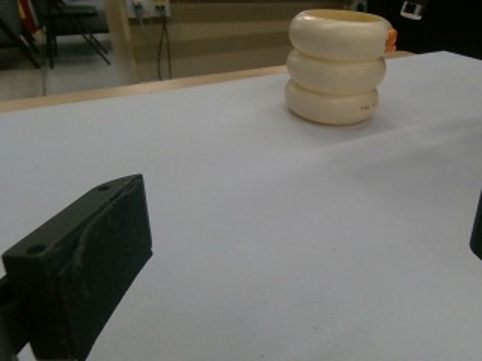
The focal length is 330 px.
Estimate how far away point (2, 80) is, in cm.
242.1
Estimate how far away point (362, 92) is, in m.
0.323
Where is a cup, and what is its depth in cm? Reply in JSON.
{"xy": [336, 68], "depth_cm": 30.6}
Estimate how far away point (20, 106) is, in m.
0.395
